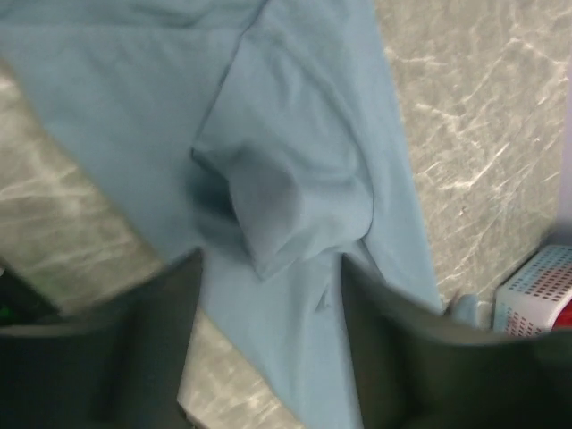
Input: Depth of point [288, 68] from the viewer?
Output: 27.4 centimetres
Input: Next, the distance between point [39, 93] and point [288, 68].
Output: 16.8 centimetres
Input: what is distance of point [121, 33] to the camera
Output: 20.7 centimetres
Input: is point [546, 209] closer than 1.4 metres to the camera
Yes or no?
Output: Yes
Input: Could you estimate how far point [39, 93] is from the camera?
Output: 19.5 centimetres
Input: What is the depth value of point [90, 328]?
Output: 6.8 centimetres
